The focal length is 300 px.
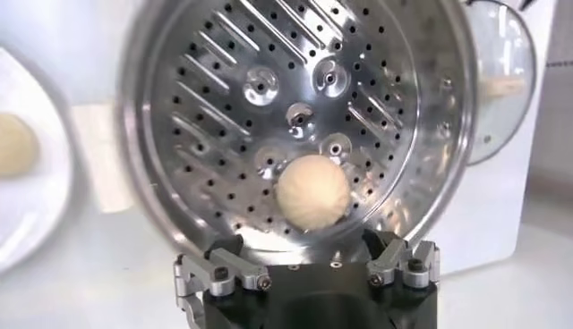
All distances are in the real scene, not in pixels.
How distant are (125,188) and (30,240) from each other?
10.70 inches

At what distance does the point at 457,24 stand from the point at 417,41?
53 mm

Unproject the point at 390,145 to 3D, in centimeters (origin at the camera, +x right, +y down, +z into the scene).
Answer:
(11.6, -2.8, 33.6)

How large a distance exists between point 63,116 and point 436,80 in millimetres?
434

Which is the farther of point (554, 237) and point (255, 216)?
point (554, 237)

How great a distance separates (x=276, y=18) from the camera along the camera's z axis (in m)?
0.27

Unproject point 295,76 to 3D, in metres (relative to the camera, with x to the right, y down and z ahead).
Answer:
(0.006, -0.090, 0.283)

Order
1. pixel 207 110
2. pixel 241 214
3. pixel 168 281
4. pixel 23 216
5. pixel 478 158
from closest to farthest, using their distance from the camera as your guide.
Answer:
pixel 207 110, pixel 241 214, pixel 23 216, pixel 168 281, pixel 478 158

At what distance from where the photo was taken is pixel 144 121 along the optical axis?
0.781 ft

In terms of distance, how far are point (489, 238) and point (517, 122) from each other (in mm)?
252

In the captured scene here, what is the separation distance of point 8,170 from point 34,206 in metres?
0.05

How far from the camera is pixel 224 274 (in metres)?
0.15

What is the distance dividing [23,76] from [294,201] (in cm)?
33.1

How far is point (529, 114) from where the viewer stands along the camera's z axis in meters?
0.57

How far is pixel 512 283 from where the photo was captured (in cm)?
58.4

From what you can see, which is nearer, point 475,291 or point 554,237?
point 475,291

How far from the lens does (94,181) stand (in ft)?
0.70

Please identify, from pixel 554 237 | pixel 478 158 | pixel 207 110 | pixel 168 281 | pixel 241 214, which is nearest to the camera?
pixel 207 110

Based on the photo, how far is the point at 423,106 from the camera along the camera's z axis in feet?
1.06

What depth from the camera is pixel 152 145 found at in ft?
0.84

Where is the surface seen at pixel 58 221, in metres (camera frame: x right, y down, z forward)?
(-0.304, 0.068, 0.385)

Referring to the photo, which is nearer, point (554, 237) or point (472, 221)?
point (472, 221)

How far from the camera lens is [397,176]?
0.35 meters
